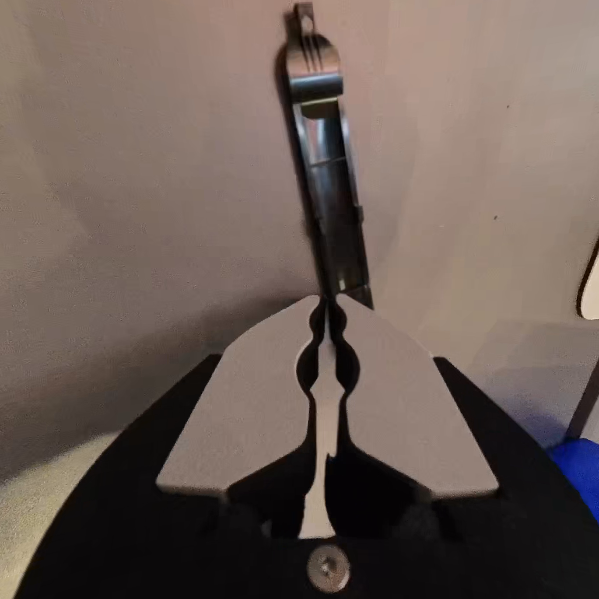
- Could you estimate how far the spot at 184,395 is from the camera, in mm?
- Estimated at 83 mm.
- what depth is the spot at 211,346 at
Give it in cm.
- Somewhere near 13.0 cm.
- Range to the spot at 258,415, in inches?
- Somewhere near 3.0 in.
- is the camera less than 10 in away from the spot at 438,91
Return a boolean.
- true
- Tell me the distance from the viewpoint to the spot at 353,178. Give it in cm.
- Close to 12.9 cm.
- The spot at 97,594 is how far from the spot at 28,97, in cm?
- Estimated: 10.3 cm.
